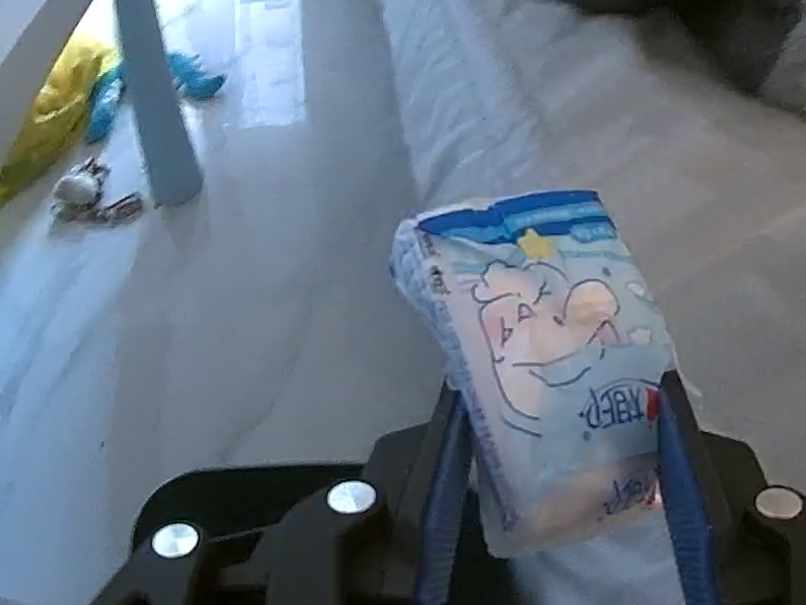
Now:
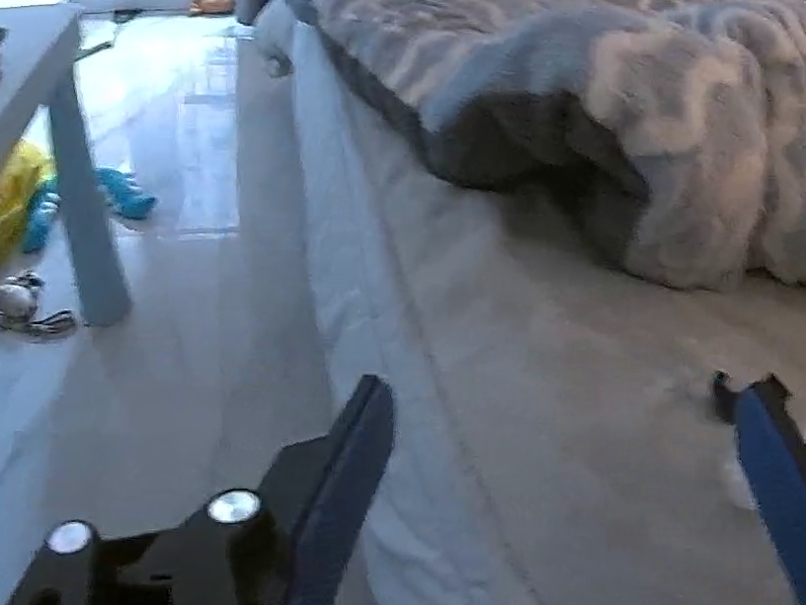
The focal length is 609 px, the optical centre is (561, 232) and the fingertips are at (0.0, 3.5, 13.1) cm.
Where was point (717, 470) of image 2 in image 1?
out of view
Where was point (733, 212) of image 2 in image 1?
out of view
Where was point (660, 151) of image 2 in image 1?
out of view
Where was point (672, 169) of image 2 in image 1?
out of view
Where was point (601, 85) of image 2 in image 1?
out of view
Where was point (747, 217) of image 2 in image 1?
out of view
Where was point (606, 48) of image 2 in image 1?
out of view
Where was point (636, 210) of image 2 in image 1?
[786, 25]
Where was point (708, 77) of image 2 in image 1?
out of view
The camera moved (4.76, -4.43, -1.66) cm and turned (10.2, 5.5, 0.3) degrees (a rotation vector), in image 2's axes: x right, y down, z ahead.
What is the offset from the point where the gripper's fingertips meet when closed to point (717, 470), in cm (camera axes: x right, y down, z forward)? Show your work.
In image 1: out of view, so can't triangulate
Depth ≈ 27.7 cm
Right of the camera ≈ 7.7 cm
Down from the camera ≈ 11.8 cm
From the fingertips = (right, down, depth) - fingertips = (7.7, 11.8, 27.7) - (0.0, 3.5, 13.1) = (7.7, 8.3, 14.6) cm
Would closing now pinch that exact spot? no
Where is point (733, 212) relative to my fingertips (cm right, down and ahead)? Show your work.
In image 1: out of view, so can't triangulate
Depth ≈ 35.3 cm
Right of the camera ≈ 10.3 cm
Down from the camera ≈ -1.2 cm
From the fingertips = (right, down, depth) - fingertips = (10.3, -1.2, 35.3) - (0.0, 3.5, 13.1) = (10.3, -4.7, 22.2) cm
Would closing now pinch that exact spot? no
